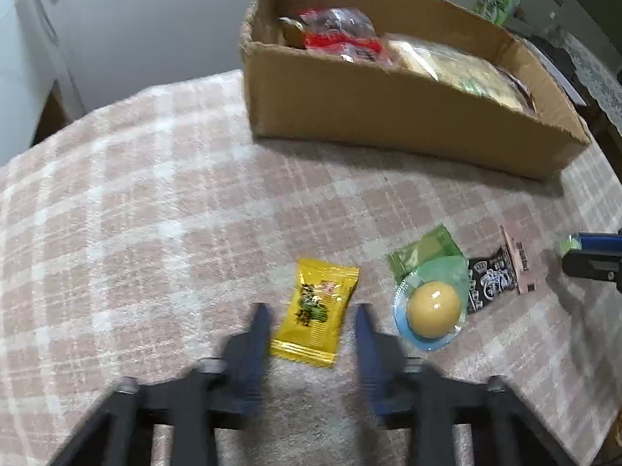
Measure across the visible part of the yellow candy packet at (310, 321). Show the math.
Actual size ≈ 4.7 cm
Endpoints: (300, 361), (327, 263)
Size in the image = √((327 - 300)² + (361 - 263)²) = 102 px
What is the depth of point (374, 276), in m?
0.138
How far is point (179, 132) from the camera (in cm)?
15.6
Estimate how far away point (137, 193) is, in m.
0.137
